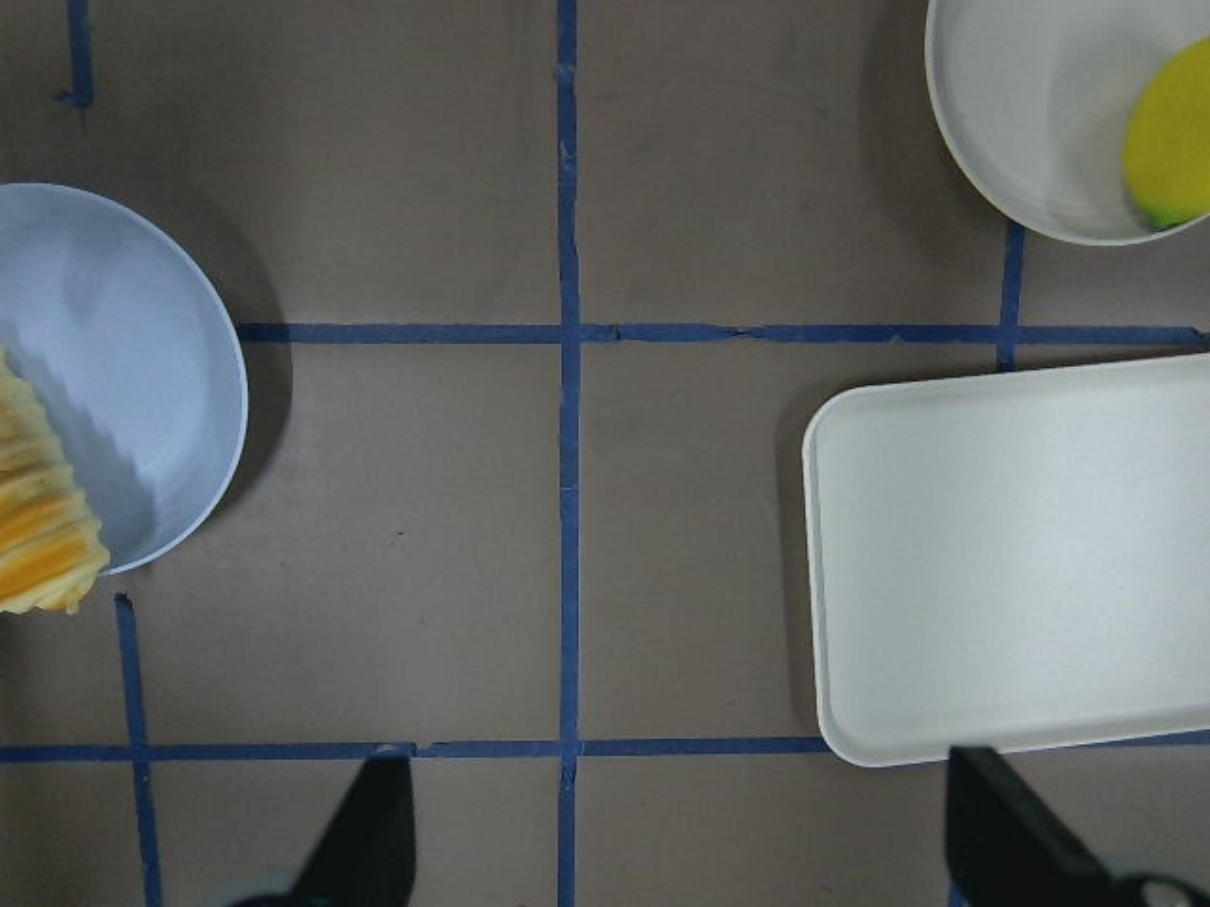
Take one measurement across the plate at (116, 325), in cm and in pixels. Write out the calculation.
True size ≈ 18.0 cm
Opposite edges: (47, 186), (203, 520)
Size in pixels = sqrt((203 - 47)^2 + (520 - 186)^2) = 369 px
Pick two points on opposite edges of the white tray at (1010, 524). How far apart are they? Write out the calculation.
True size ≈ 22.3 cm
Opposite edges: (998, 376), (1034, 747)
Size in pixels = sqrt((1034 - 998)^2 + (747 - 376)^2) = 373 px
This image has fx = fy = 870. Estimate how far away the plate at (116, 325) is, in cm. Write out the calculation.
Distance = focal length * true size / size in pixels = 870 * 18.0 / 369 = 42.4 cm
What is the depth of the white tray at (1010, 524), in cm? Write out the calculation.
Distance = focal length * true size / size in pixels = 870 * 22.3 / 373 = 52.0 cm
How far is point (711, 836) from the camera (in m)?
0.524
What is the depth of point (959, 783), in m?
0.140
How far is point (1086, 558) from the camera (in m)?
0.501
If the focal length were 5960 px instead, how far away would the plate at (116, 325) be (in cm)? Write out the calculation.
Distance = focal length * true size / size in pixels = 5960 * 18.0 / 369 = 290.7 cm
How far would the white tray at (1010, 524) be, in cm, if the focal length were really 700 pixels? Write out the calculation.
Distance = focal length * true size / size in pixels = 700 * 22.3 / 373 = 41.8 cm
